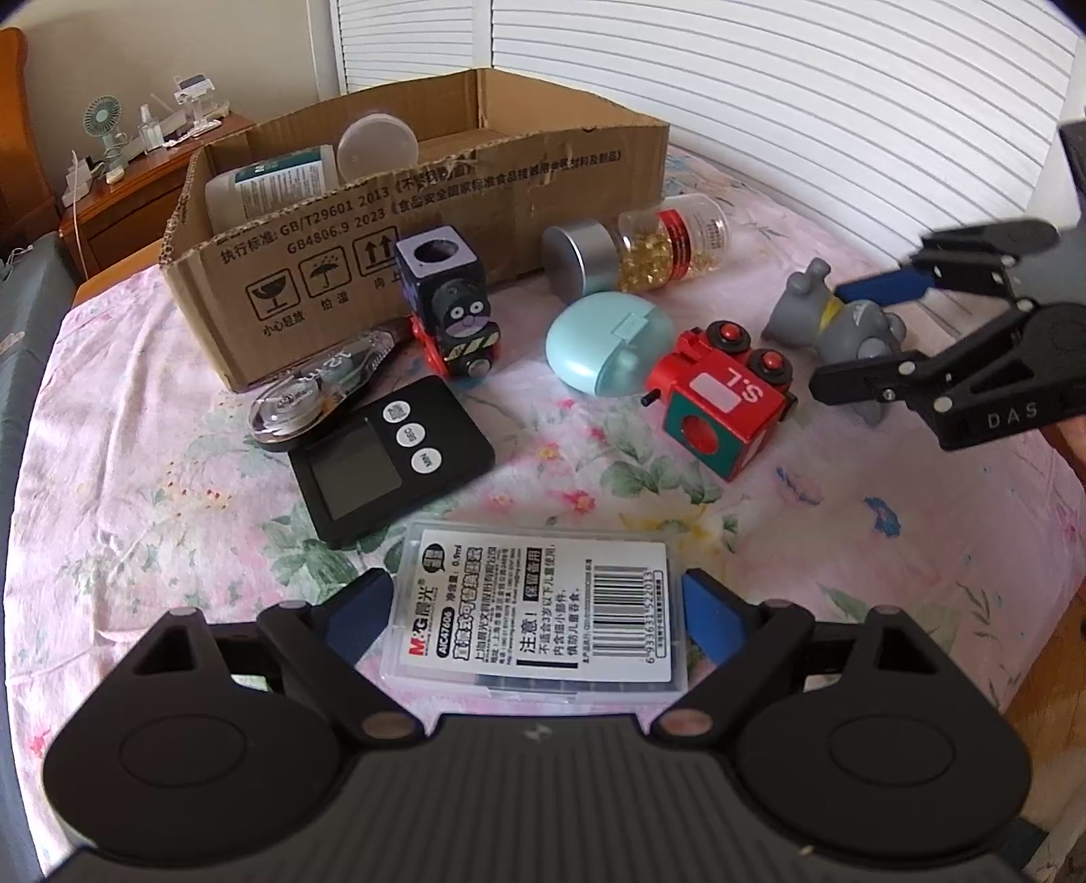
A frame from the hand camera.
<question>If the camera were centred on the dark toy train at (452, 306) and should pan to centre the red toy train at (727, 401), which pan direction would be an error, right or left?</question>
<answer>left</answer>
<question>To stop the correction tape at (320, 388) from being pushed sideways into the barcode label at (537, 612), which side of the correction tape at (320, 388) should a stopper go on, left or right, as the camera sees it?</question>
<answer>right</answer>
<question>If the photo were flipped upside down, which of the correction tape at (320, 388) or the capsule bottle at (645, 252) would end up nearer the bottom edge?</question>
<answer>the capsule bottle</answer>
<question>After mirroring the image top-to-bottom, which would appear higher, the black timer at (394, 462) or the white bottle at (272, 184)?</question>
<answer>the black timer</answer>
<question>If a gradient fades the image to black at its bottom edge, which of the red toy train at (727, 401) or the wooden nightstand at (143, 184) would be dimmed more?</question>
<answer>the red toy train</answer>
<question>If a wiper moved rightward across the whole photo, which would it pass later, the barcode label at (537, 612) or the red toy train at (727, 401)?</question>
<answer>the red toy train</answer>
